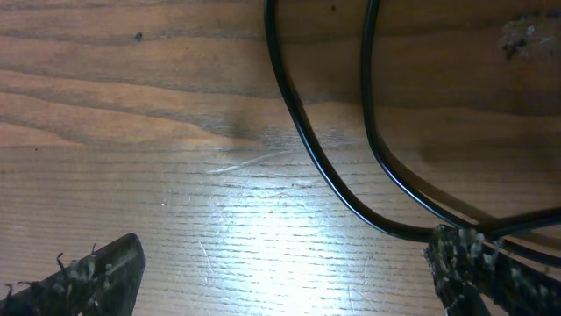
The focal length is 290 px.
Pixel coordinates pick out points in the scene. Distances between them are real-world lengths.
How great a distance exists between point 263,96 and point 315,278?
3.83 inches

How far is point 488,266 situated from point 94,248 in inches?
7.71

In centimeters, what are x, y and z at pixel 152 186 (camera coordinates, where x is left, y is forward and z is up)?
(6.8, 15.4, -1.6)

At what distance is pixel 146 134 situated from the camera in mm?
148

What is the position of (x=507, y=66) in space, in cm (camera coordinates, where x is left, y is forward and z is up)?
(-9.2, 11.3, 3.6)

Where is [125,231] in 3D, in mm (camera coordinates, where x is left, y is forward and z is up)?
(89, 165, -43)

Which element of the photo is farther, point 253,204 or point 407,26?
point 253,204

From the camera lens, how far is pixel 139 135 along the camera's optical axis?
149mm

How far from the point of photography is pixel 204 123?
0.462ft

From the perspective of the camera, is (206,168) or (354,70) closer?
(354,70)

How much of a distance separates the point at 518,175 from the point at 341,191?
0.075 metres

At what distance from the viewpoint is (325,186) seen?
0.450 feet

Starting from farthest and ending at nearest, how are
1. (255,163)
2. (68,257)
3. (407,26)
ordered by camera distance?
1. (68,257)
2. (255,163)
3. (407,26)

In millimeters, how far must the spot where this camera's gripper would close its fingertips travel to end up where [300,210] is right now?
50

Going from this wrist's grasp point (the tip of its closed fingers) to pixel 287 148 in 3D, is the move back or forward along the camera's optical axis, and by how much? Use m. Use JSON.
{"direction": "forward", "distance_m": 0.042}

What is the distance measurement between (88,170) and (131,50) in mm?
73

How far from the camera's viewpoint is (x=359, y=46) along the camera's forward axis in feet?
0.396

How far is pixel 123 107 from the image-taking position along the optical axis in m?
0.147

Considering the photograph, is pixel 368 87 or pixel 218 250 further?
pixel 218 250

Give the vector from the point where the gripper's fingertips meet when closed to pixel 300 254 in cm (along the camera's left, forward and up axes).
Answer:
(-1.2, 5.3, -1.6)

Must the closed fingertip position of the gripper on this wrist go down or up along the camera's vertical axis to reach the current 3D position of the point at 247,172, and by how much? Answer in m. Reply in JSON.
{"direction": "up", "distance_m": 0.027}

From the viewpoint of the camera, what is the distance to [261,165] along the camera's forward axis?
0.141m

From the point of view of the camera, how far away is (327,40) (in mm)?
123

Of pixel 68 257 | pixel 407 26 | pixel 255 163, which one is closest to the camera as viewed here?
pixel 407 26

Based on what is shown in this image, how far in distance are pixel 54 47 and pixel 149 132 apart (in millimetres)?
66

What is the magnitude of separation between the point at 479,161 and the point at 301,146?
7.8 cm

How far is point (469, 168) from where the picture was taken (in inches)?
4.86
